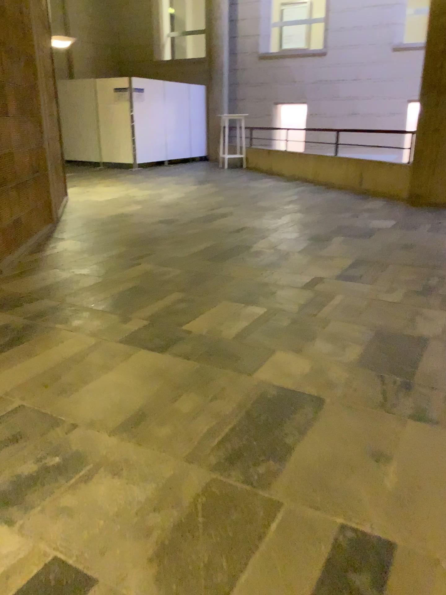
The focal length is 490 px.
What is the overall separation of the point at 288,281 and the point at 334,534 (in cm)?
218

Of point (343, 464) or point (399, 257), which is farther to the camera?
point (399, 257)

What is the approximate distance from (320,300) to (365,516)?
175 centimetres

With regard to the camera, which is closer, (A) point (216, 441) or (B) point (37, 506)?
(B) point (37, 506)

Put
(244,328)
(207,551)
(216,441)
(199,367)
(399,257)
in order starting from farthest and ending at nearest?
(399,257)
(244,328)
(199,367)
(216,441)
(207,551)

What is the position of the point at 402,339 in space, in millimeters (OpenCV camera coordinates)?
(898, 242, 2463)

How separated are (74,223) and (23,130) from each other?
1.18 m

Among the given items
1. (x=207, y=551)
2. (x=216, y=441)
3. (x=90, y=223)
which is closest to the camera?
(x=207, y=551)

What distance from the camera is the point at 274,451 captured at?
164 cm

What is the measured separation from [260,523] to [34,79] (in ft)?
12.6

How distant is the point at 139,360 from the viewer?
7.43 ft

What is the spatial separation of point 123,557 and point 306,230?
3.94 meters

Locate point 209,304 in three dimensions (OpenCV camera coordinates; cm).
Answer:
(-8, 8, 294)

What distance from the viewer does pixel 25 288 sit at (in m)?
3.25

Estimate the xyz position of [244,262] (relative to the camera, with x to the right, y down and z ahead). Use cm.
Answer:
(17, -22, 380)

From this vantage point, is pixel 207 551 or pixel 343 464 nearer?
pixel 207 551

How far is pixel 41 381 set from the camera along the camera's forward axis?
2092 mm

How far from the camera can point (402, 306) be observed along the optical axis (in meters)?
2.89

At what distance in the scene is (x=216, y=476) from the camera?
4.99ft

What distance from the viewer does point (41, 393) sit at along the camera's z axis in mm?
2004

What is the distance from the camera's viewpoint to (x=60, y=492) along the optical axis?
1.45 m

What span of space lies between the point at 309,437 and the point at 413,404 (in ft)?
1.59

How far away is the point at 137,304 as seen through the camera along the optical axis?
2.95m
